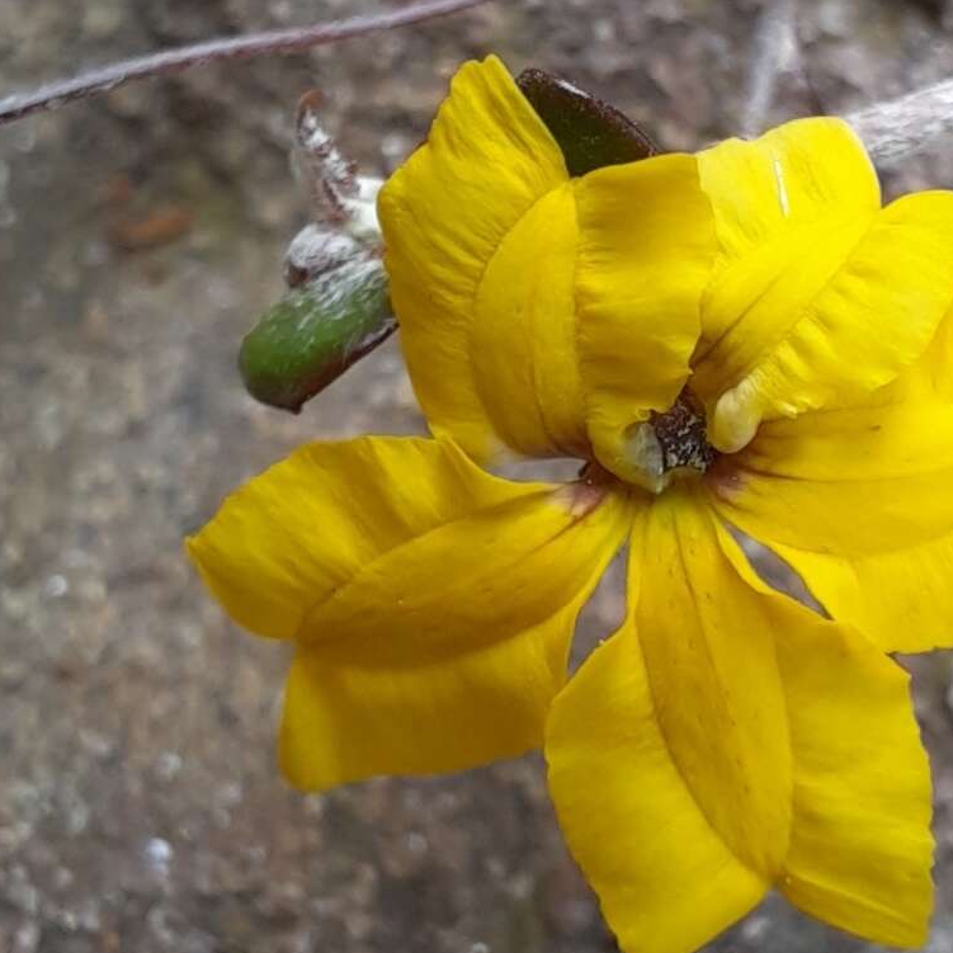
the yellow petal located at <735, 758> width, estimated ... 0.8 centimetres
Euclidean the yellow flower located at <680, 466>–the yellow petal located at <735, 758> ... 0.7 centimetres
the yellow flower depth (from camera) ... 6.4 centimetres
